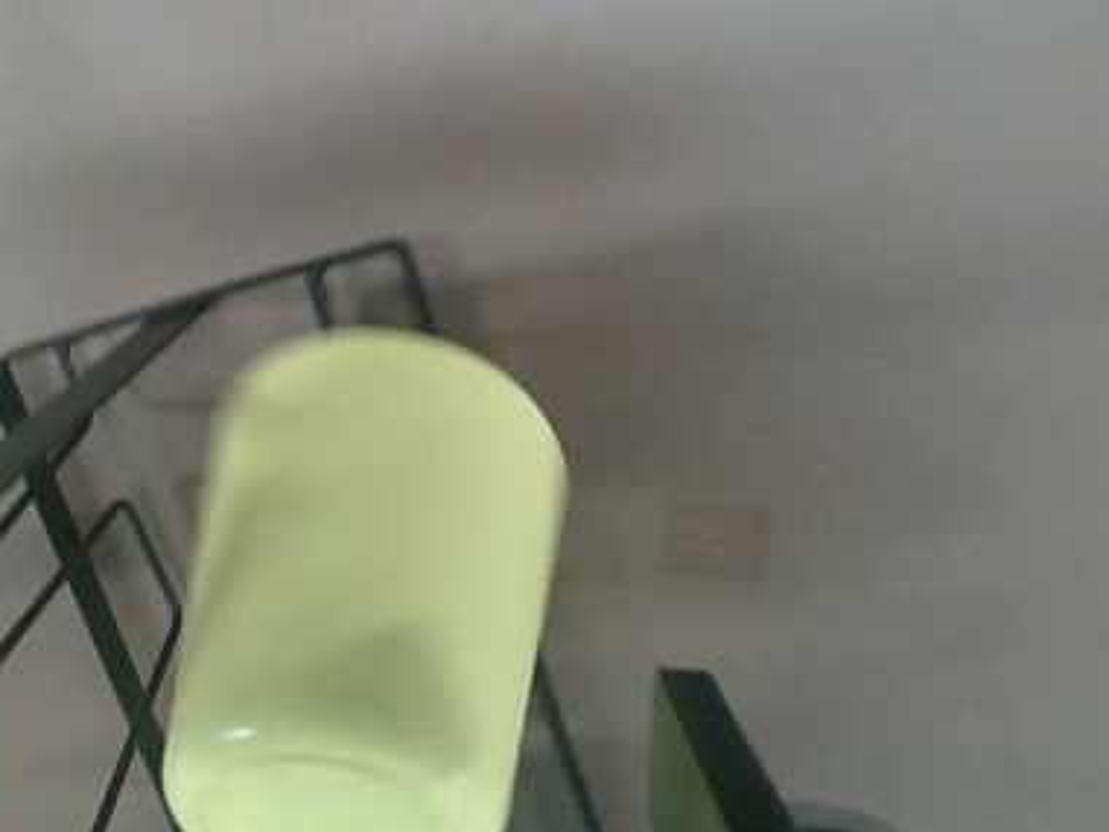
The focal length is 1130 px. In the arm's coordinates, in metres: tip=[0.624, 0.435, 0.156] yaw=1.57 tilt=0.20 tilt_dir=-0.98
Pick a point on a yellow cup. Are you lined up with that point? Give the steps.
Yellow cup: at (386, 474)
Going straight down, the gripper lands at: (360, 612)
Gap right in the picture ≈ 0.001 m
Gap up in the picture ≈ 0.016 m
Picture right, in the arm's axes = (cos(yaw), sin(yaw)) = (cos(1.57), sin(1.57)) = (0.001, 1.000)
Picture up, in the arm's axes = (-sin(yaw), cos(yaw)) = (-1.000, 0.001)
Move = gap right · picture right + gap up · picture up = 0.001 · (0.001, 1.000) + 0.016 · (-1.000, 0.001) = (-0.016, 0.001) m
Target = tip + move = (0.624, 0.435) + (-0.016, 0.001) = (0.608, 0.436) m
Length of the move = √((-0.016)² + 0.001²) = 0.016 m
Lined up (within 0.02 m)? 0.016 < 0.02, so yes
